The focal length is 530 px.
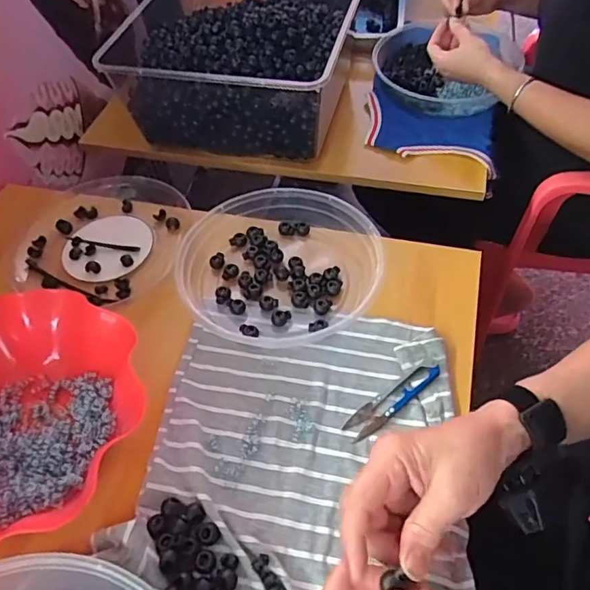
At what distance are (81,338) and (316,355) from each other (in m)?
0.216

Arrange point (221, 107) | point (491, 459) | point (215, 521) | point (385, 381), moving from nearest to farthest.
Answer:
point (491, 459) < point (215, 521) < point (385, 381) < point (221, 107)

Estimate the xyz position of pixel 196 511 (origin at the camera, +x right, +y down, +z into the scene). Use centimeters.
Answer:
(-7.5, 16.6, 41.1)

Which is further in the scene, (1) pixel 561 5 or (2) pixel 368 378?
(1) pixel 561 5

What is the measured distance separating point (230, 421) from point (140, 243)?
247 millimetres

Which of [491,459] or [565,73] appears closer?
[491,459]

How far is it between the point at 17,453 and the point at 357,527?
0.978 ft

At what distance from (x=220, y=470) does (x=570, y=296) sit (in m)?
1.032

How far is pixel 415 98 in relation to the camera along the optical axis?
760mm

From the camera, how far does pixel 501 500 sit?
14.81 inches

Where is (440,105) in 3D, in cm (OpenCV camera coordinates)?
(21.4, -27.9, 76.1)

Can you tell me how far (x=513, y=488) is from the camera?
1.226 ft

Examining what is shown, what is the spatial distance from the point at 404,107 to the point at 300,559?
0.636 meters

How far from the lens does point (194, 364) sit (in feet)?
1.647

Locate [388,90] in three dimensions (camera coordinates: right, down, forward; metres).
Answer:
(0.141, -0.309, 0.785)

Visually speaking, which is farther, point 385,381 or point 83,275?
point 83,275

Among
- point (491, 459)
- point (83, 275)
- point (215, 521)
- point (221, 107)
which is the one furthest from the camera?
point (221, 107)

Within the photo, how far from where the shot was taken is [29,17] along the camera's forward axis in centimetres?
68.8

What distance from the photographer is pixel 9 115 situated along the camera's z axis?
0.692 m

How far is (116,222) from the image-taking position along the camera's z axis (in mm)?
628

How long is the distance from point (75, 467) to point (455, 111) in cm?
67.4

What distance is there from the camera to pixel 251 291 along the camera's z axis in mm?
541

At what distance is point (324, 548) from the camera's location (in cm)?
39.4
